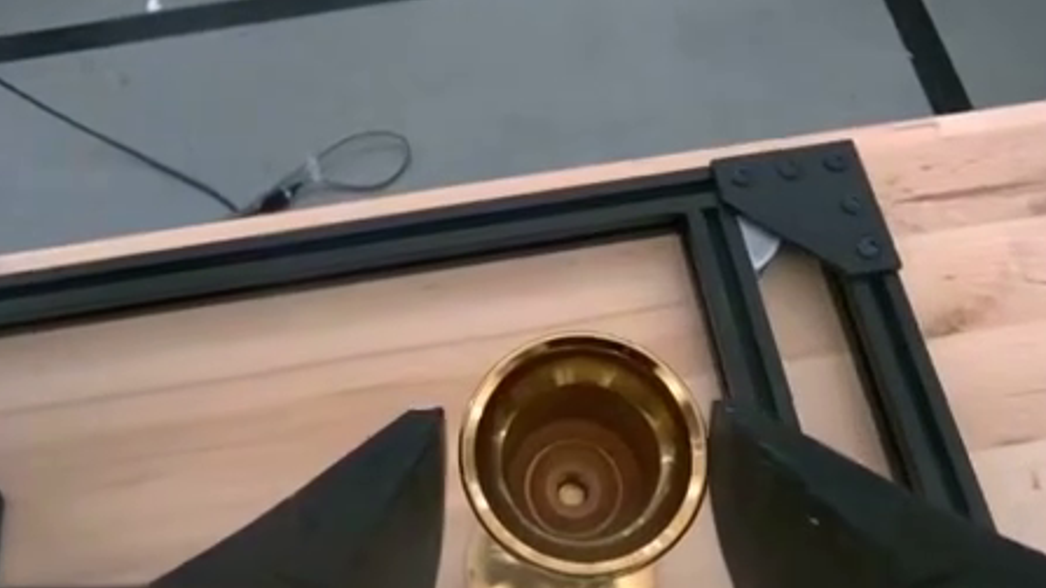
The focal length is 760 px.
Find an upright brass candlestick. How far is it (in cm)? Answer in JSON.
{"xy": [576, 472], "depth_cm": 11.1}
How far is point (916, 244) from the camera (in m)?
0.322
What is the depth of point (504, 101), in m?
1.397
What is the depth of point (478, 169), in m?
1.343
